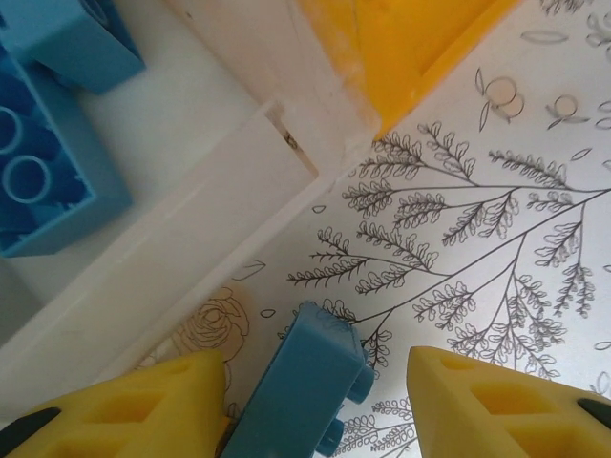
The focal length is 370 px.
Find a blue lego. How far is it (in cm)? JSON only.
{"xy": [317, 369], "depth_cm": 8.9}
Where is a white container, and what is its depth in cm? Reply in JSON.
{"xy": [196, 142], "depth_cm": 12.1}
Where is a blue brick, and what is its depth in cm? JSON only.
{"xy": [62, 188], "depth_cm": 10.3}
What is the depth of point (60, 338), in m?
0.08
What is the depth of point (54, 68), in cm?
10.2
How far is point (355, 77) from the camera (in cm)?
7.4
